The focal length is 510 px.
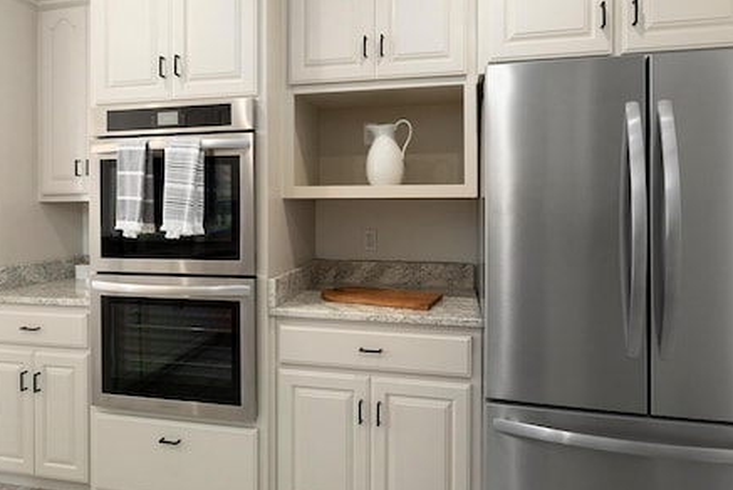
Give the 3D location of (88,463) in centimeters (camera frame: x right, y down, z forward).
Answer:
(-125, 98, 236)

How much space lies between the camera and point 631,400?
5.04ft

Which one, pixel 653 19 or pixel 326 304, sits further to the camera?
pixel 326 304

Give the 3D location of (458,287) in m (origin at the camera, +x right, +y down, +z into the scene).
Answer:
(0.46, 0.21, 2.57)

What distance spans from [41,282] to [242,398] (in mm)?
1476

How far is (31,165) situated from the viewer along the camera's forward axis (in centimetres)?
270

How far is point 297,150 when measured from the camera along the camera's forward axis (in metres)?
2.31

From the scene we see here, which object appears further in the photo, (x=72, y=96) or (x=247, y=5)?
(x=72, y=96)

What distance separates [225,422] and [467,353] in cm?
102

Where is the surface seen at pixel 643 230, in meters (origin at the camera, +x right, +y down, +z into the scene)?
(0.79, -0.04, 1.46)

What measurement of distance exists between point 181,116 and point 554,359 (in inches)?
66.5

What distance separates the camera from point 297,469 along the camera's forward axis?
213 cm

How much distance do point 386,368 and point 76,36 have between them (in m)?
2.33

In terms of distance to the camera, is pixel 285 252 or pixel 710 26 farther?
pixel 285 252

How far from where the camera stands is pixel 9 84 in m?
2.52

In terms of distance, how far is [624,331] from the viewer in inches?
59.8

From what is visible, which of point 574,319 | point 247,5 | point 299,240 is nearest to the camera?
point 574,319

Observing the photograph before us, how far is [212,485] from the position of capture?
2.18 metres

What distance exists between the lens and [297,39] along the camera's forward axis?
216 cm

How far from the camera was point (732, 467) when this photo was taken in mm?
1474

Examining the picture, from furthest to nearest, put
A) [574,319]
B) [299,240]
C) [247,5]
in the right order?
[299,240]
[247,5]
[574,319]

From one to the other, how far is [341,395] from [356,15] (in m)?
1.56

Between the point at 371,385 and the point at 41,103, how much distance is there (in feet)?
7.51
